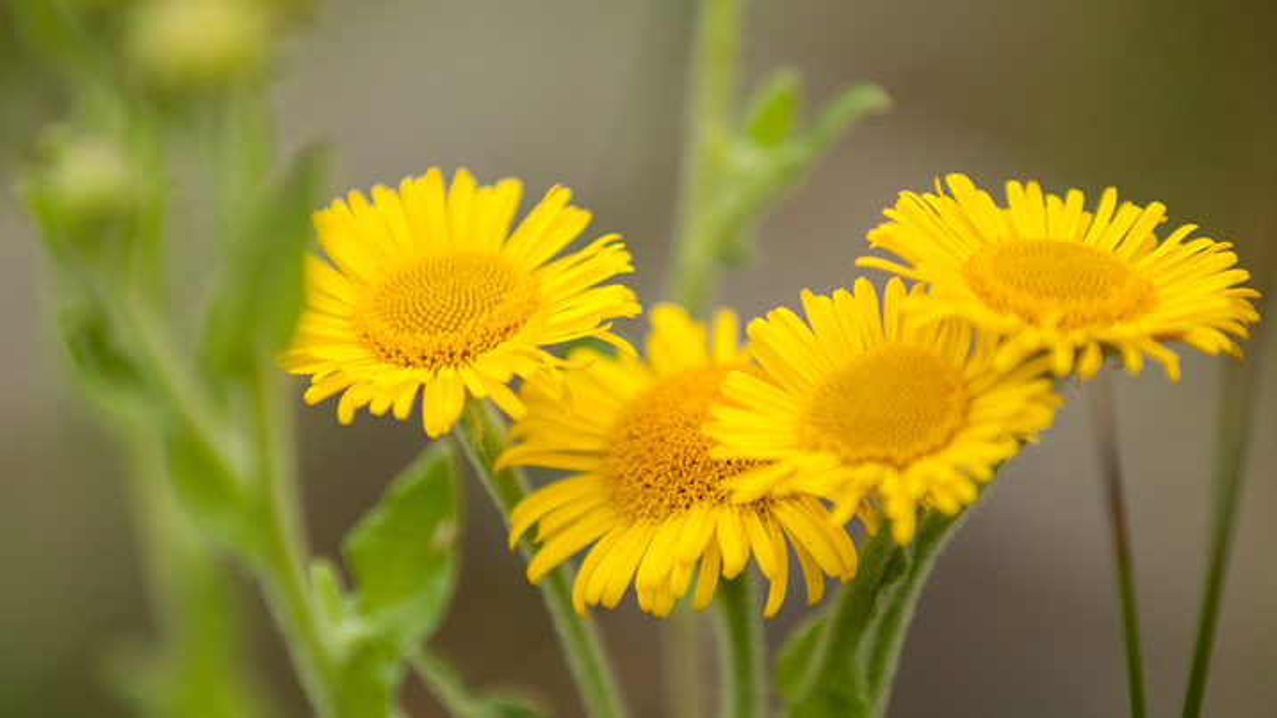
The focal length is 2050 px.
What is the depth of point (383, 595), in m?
0.144
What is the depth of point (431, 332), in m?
0.131
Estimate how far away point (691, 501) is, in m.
0.127
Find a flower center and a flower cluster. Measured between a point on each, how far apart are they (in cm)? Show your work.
Flower center: pixel (444, 309), depth ≈ 13.2 cm
Flower cluster: pixel (768, 399), depth ≈ 12.4 cm
Difference across the image ≈ 2.1 cm
Depth difference = 13.2 - 12.4 = 0.8 cm
Total distance = √(difference across the image² + depth difference²) = √(2.1² + 0.8²) = 2.2 cm
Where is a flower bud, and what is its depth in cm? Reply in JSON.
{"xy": [91, 179], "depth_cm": 16.2}
